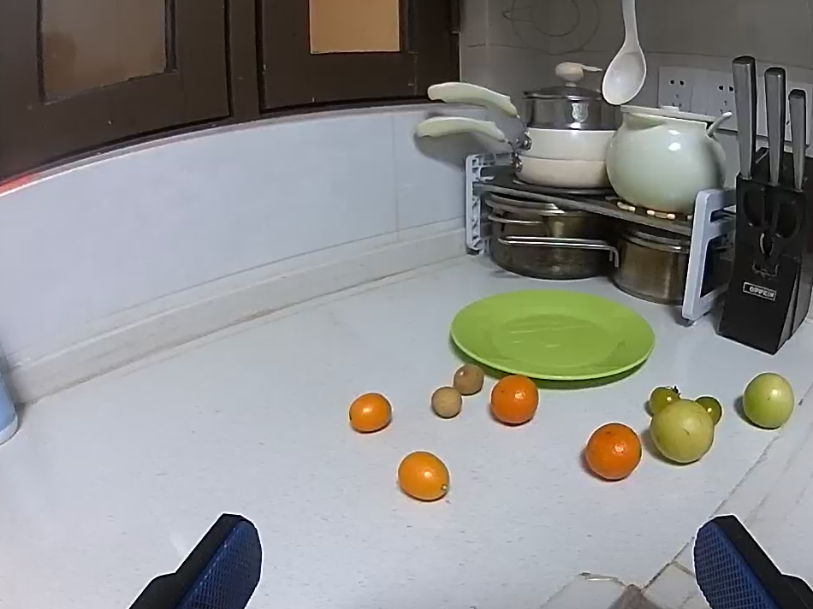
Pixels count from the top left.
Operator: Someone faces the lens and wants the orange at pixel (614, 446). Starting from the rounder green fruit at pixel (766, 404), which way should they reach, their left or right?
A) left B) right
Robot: B)
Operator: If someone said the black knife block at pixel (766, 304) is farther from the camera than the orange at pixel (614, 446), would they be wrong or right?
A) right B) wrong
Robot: A)
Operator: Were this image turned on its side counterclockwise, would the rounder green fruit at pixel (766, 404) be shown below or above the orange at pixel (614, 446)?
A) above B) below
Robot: A)
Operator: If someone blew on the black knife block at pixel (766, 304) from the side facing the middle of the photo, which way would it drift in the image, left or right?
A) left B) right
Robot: B)
